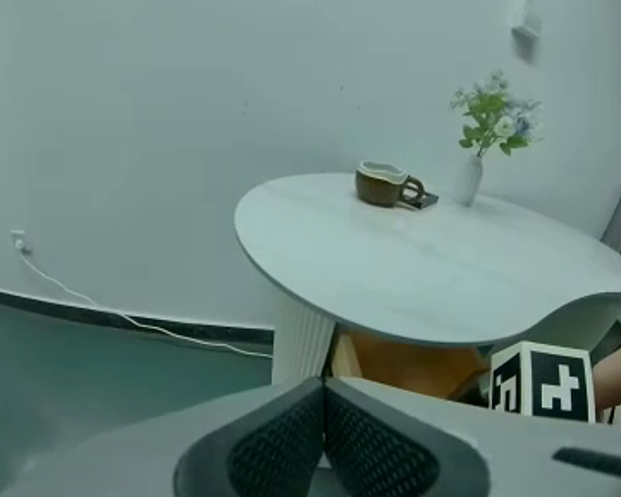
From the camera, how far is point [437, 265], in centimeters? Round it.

32 centimeters.

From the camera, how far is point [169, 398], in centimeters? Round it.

78 centimeters.

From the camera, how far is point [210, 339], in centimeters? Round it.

101 centimeters.

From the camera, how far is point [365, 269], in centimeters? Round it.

29 centimeters.

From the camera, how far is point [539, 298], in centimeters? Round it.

28 centimeters.

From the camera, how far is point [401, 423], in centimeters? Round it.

6 centimeters.

